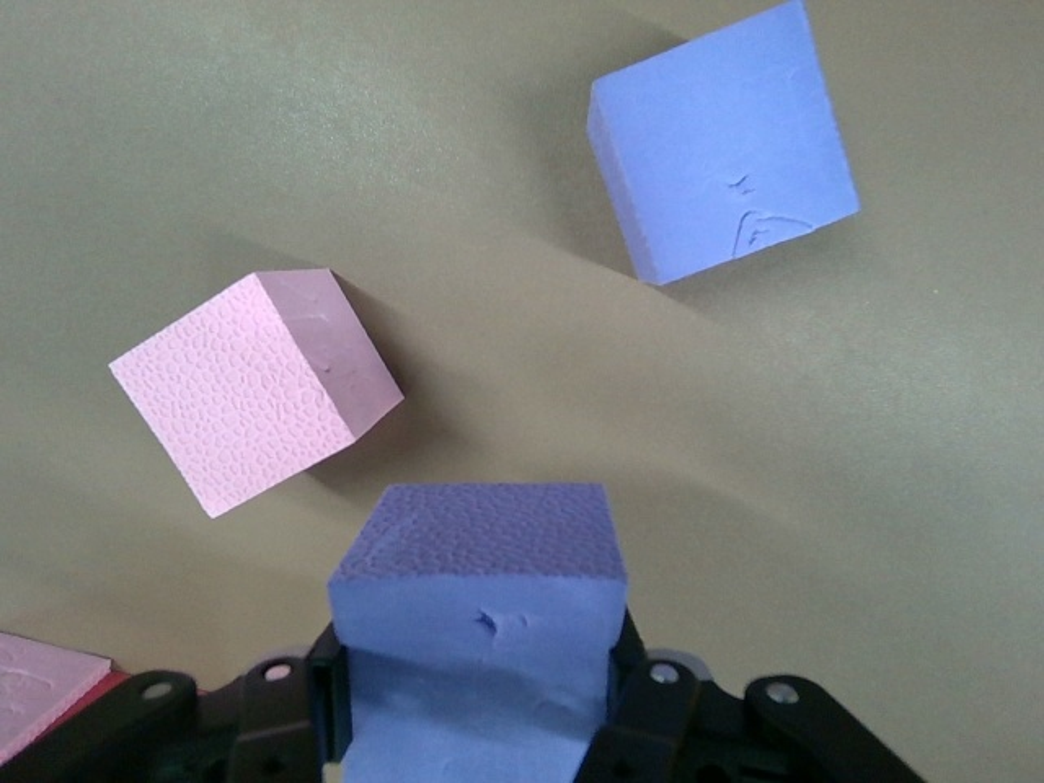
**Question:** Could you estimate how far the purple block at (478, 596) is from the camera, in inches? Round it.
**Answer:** 5

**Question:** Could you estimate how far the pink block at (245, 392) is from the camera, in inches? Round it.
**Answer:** 8

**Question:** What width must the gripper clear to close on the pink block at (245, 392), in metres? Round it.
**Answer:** 0.08

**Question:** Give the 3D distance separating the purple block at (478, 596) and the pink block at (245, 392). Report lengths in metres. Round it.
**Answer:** 0.12

